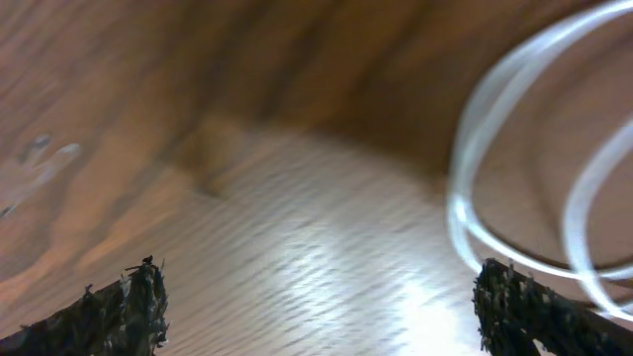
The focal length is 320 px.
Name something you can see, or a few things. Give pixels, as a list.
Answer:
- white cable (460, 214)

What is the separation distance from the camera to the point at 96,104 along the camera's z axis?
4.82 inches

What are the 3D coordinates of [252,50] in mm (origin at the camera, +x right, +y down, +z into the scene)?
(-21, -44, 112)

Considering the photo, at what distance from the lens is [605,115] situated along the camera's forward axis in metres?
0.107

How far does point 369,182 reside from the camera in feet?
0.398

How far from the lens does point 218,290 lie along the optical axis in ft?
0.462

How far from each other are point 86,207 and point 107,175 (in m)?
0.019

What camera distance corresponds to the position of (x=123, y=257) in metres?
0.141

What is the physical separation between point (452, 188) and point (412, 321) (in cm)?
6.1

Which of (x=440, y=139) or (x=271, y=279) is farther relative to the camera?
(x=271, y=279)

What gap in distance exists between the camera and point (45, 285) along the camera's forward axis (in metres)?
0.149

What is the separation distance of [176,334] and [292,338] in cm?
5.5

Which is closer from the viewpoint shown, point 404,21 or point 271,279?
point 404,21

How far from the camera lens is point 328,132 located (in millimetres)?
117

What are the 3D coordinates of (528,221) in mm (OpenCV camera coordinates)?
(81, 17, 120)

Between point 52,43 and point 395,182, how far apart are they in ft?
0.449

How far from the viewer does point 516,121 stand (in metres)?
0.110
